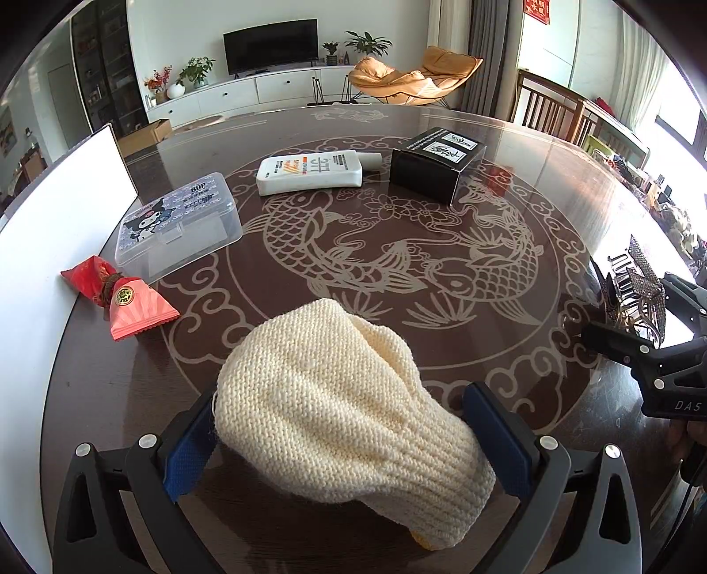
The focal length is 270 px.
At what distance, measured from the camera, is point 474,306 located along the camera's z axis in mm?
138

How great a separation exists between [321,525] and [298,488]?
37mm

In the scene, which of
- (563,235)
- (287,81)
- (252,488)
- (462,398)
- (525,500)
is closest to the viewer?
(525,500)

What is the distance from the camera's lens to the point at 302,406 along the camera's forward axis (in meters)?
0.07

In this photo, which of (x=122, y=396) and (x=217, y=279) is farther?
(x=217, y=279)

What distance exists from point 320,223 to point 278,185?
5.2 cm

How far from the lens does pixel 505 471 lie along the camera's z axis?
0.06 metres

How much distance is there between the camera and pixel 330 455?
0.07 meters

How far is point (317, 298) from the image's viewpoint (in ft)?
0.46

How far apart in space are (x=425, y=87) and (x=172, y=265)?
5.713ft

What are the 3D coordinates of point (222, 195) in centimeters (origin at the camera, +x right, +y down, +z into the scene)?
(-7.7, -6.8, 14.7)

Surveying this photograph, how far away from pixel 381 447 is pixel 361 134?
32.6 cm

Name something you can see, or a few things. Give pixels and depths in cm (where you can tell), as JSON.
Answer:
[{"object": "cream knitted glove", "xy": [336, 398], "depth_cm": 7.6}, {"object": "black box", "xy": [435, 166], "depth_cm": 17.2}, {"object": "clear plastic box", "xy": [177, 225]}, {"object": "white bottle", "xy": [314, 172], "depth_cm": 19.0}, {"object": "red-pink sachet", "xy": [124, 300], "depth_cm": 11.0}, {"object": "white container", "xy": [53, 230]}]

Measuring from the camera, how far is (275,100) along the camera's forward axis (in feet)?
6.34

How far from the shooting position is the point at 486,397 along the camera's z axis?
0.09 meters

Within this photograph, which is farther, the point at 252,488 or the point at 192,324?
the point at 192,324

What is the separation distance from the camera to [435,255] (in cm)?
15.9

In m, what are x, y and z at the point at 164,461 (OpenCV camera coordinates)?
(-0.052, 0.044, 0.055)
